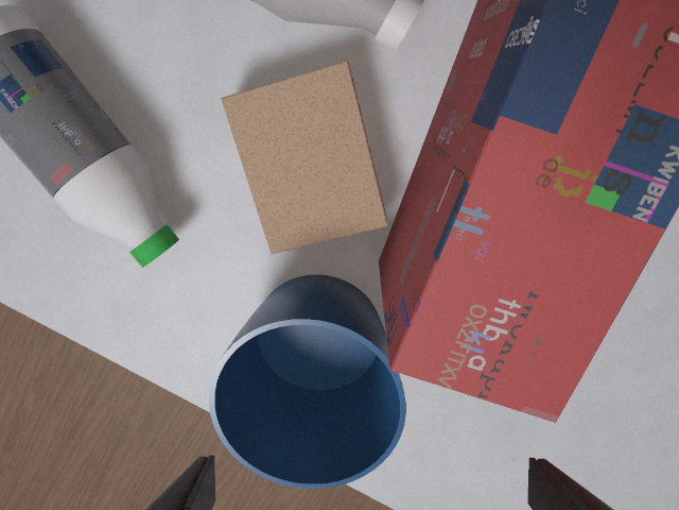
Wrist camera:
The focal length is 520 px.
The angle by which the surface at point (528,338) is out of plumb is 90°.
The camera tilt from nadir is 19°.
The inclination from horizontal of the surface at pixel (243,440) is 86°.
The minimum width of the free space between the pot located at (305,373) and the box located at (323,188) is 2.6 cm.
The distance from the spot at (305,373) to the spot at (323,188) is 15.0 cm.
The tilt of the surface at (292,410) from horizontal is 83°.
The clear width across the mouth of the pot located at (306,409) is 10.7 cm.
